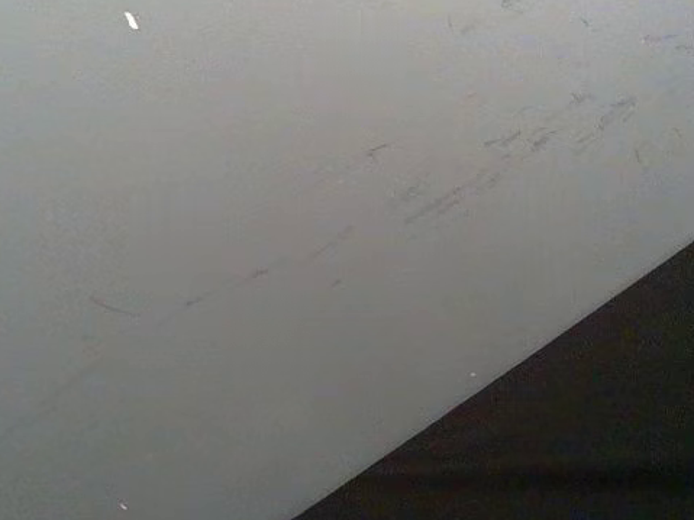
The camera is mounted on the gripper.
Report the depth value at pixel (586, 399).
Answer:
16.7 inches
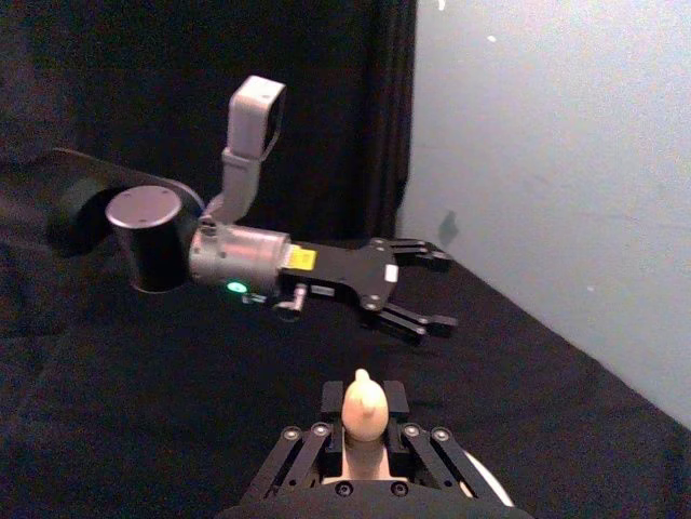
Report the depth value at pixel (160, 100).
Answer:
31.2 inches
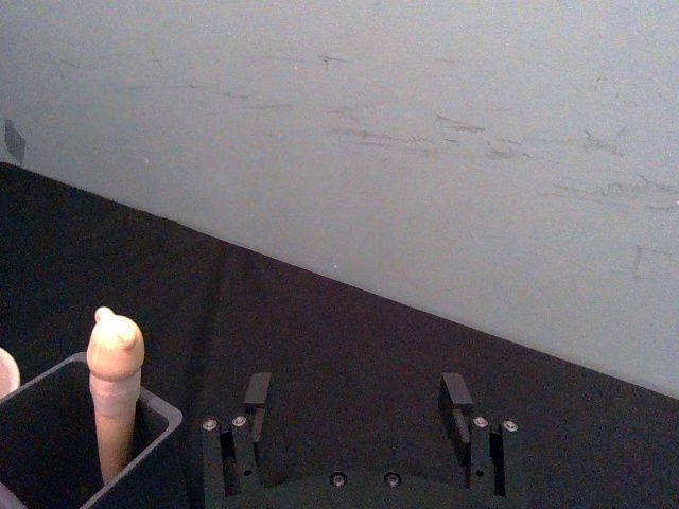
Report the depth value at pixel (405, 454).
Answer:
11.7 inches
